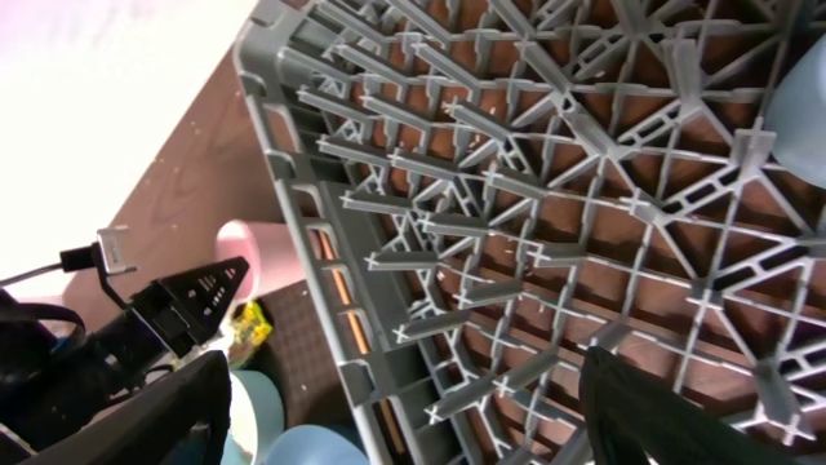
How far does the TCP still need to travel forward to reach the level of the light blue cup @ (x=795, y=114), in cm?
Around 11.0 cm.
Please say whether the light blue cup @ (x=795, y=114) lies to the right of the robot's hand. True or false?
True.
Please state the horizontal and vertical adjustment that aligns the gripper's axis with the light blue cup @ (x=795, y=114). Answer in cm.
16.4 cm right, then 4.3 cm up.
